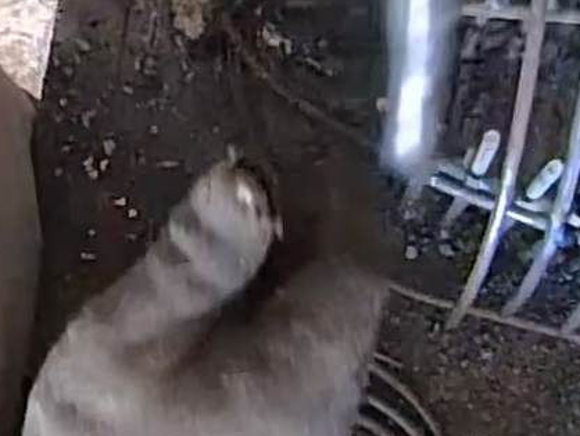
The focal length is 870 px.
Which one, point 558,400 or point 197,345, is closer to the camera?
point 197,345

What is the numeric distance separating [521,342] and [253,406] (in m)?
0.169

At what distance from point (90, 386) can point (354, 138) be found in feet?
0.592

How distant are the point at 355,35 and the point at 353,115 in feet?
0.117

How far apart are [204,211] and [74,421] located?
0.216ft

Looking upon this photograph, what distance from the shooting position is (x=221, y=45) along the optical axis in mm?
386

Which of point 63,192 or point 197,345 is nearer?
point 197,345

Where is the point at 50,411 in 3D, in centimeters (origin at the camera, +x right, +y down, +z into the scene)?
(-6.4, 5.2, 23.7)

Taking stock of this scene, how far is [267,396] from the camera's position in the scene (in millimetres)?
232

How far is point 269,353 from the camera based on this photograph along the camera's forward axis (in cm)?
23.5

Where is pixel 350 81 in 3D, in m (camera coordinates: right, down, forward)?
(0.026, -0.059, 0.380)

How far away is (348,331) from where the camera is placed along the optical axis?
9.49 inches

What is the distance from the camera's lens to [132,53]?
1.260 feet

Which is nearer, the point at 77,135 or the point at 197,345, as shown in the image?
the point at 197,345

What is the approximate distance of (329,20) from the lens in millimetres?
384

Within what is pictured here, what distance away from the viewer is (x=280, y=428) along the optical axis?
0.761 ft

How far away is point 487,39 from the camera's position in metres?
0.383

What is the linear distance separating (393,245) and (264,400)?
0.151 meters

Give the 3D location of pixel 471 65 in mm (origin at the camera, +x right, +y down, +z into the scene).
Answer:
(80, -67, 383)

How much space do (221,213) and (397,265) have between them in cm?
14.6

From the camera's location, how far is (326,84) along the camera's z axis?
0.381 meters
